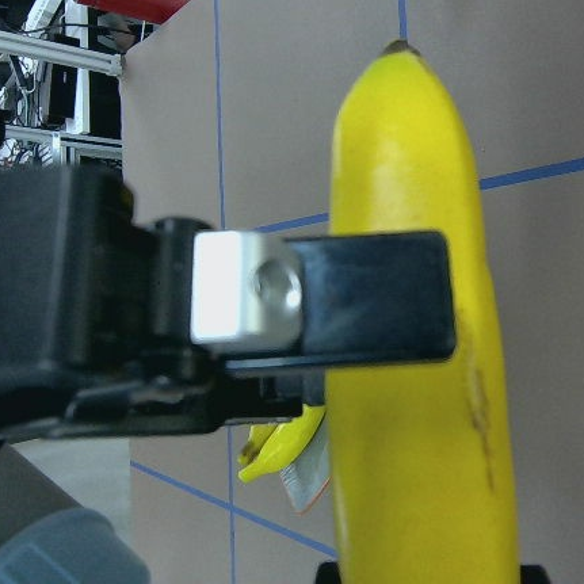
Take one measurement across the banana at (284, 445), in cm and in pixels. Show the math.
Actual size ~ 3.8 cm
Opposite edges: (272, 433), (296, 457)
Apparent size = sqrt((296 - 272)**2 + (457 - 433)**2) = 34 px
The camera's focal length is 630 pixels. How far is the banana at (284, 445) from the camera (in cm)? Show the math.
Distance = focal length * actual size / apparent size = 630 * 3.8 / 34 = 70.4 cm
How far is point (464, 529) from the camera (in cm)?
11.7
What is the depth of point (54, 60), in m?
1.174
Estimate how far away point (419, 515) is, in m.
0.117
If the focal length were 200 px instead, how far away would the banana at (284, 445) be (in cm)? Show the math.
Distance = focal length * actual size / apparent size = 200 * 3.8 / 34 = 22.4 cm
